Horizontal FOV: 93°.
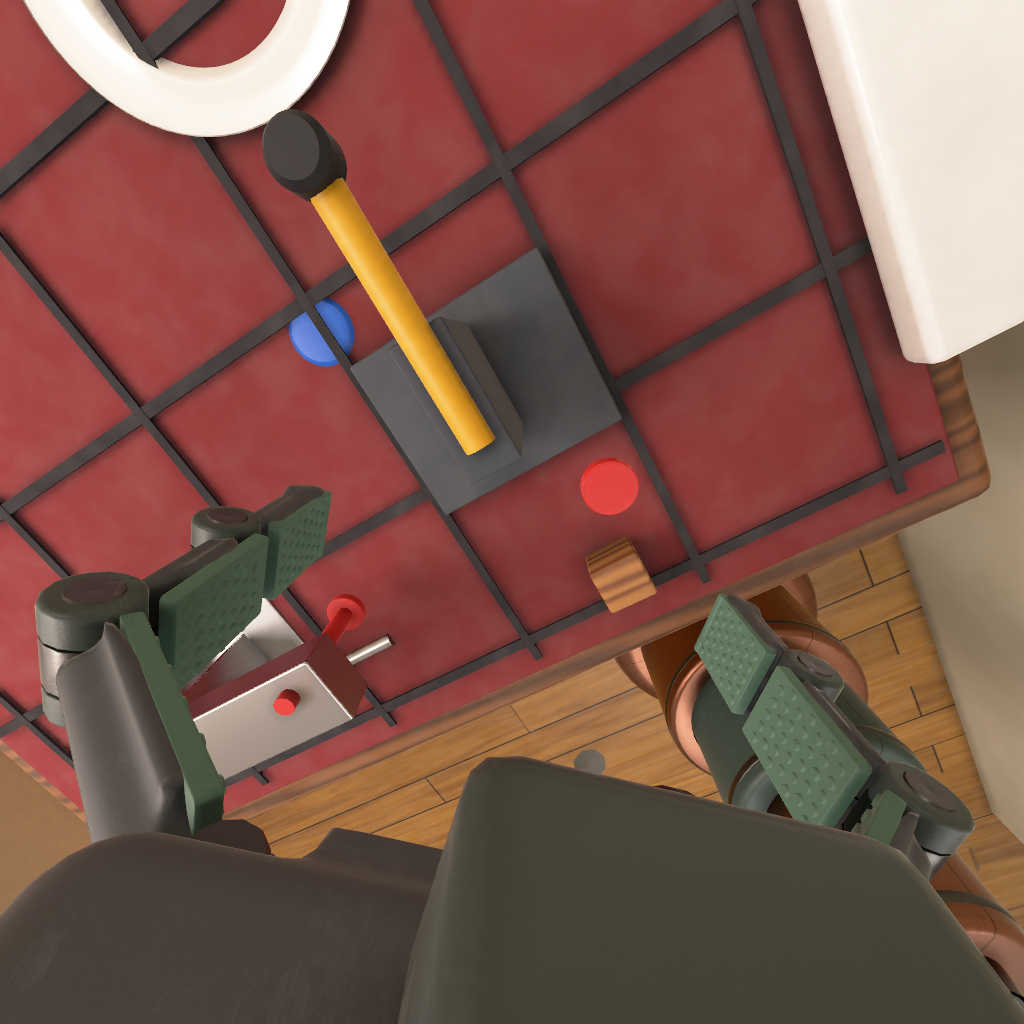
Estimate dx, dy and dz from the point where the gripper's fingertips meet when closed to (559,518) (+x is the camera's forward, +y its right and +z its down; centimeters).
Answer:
(32.0, 4.5, -1.5)

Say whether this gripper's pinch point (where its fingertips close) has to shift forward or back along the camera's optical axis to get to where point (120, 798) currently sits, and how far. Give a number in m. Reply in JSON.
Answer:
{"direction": "back", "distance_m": 0.106}

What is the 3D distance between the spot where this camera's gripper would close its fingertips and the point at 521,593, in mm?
357

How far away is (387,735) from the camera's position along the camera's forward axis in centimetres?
59.3

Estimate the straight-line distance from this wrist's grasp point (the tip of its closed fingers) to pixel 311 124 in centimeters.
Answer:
24.7

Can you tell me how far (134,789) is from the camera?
65mm

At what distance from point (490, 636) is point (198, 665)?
45.0 cm

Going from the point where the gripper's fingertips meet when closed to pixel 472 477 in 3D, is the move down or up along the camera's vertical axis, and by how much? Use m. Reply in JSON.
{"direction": "up", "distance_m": 0.044}

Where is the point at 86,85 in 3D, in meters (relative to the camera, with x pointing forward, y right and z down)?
(0.380, -0.335, -0.336)

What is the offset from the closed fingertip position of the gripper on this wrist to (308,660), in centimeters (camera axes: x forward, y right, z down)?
(18.4, -15.3, 8.8)

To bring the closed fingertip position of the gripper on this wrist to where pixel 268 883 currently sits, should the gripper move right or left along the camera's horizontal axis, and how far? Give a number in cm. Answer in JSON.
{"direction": "left", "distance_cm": 2.3}

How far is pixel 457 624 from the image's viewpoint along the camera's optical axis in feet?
1.761

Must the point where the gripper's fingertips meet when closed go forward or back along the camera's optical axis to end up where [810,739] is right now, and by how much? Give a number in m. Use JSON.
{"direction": "back", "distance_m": 0.055}

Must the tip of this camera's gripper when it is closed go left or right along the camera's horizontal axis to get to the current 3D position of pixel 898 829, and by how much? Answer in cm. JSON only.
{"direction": "right", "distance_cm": 6.7}

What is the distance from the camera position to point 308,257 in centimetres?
41.6

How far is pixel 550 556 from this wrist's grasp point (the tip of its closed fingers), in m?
0.338

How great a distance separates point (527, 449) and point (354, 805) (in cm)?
174.9

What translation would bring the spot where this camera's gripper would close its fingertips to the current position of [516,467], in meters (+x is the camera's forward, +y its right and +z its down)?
(0.281, 0.001, -0.063)

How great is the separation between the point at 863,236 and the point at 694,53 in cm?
19.6

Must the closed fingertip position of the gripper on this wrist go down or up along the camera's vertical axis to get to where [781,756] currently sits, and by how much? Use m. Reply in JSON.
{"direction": "down", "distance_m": 0.041}
